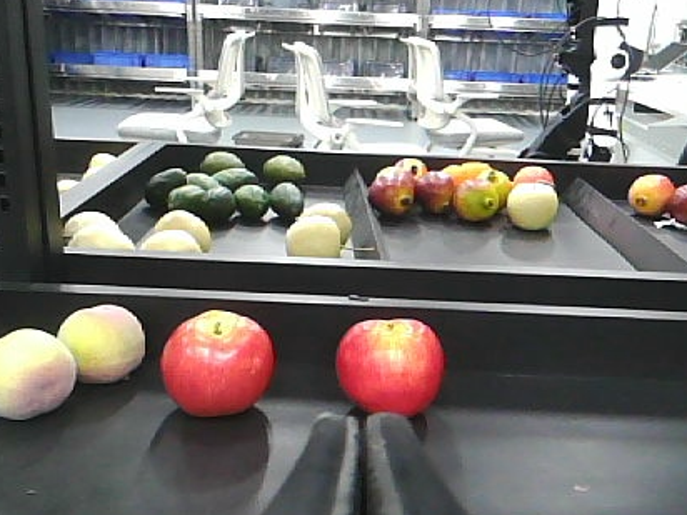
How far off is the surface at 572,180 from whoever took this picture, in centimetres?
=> Around 158.9 cm.
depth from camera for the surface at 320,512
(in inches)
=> Looks like 3.5 in.
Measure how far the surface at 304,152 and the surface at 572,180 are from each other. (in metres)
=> About 0.524 m, straight-line.
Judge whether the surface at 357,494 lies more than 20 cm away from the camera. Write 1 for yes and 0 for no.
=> 0
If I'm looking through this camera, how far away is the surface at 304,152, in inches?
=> Somewhere near 64.1 in.
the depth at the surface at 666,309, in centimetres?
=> Estimated at 93.6 cm.
